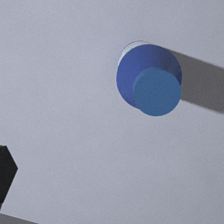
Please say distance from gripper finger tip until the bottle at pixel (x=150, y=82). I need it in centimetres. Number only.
5.0
